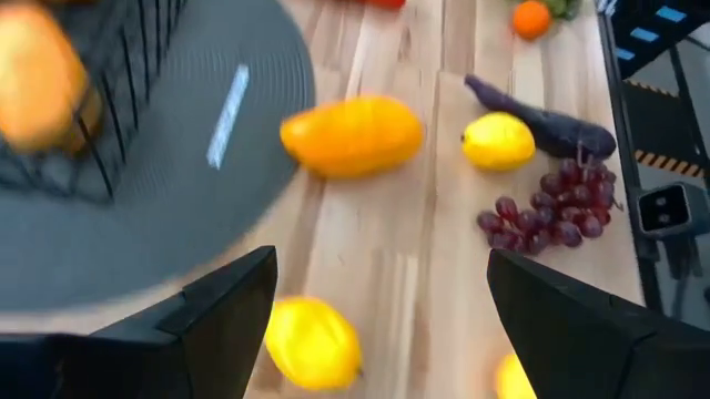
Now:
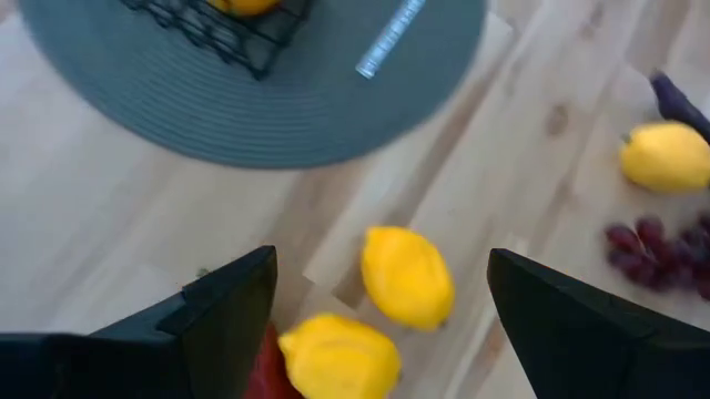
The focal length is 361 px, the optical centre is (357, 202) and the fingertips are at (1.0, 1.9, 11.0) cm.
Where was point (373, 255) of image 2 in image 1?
[272, 339]
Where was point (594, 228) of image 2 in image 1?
[468, 220]
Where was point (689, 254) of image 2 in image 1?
[540, 220]
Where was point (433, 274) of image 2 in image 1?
[332, 333]
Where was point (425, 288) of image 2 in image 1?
[328, 350]
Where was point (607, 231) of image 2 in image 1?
[477, 220]
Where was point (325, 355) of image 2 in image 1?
out of view
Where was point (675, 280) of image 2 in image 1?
[540, 242]
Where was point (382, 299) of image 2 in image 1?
[293, 376]
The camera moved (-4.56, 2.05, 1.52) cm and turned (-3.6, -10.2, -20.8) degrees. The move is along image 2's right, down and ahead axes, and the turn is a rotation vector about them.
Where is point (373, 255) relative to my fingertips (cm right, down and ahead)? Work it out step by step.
Match in image 1: (272, 339)
Lens distortion: small
With the camera's turn undone = (272, 339) rotated by (3.6, 10.2, 20.8) degrees = (301, 284)
Disparity in x = 301 − 373 = -72 px
Pixels from centre = 301 − 357 = -56 px
Depth = (focal length × move right − pixels from centre × move ahead) ÷ disparity = (361 × (-4.56) − (-56) × 1.52) ÷ (-72) = (-1646.16 − (-85.12)) ÷ (-72) = -1561.04 ÷ (-72) = 21.7 cm
Right of the camera = (x − centre x) × depth ÷ focal length = (373 − 357) × 21.7 ÷ 361 = 1.0 cm
Down from the camera = (y − centre y) × depth ÷ focal length = (255 − 202) × 21.7 ÷ 361 = 3.2 cm
From the fingertips = (right, down, depth) − fingertips = (1.0, 3.2, 21.7) − (1.0, 1.9, 11.0) = (0.0, 1.3, 10.7) cm
Would closing now pinch that exact spot? no
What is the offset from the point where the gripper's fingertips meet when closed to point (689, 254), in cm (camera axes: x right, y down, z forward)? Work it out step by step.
Match in image 1: (540, 220)
Lens distortion: small
With the camera's turn undone = (540, 220) rotated by (3.6, 10.2, 20.8) degrees = (610, 281)
Disparity in x = 610 − 689 = -79 px
Pixels from centre = 610 − 357 = 253 px
Depth = (focal length × move right − pixels from centre × move ahead) ÷ disparity = (361 × (-4.56) − 253 × 1.52) ÷ (-79) = (-1646.16 − 384.56) ÷ (-79) = -2030.72 ÷ (-79) = 25.7 cm
Right of the camera ≈ 24.0 cm
Down from the camera ≈ 3.8 cm
From the fingertips = (right, down, depth) − fingertips = (24.0, 3.8, 25.7) − (1.0, 1.9, 11.0) = (23.0, 1.9, 14.7) cm
Would closing now pinch that exact spot? no
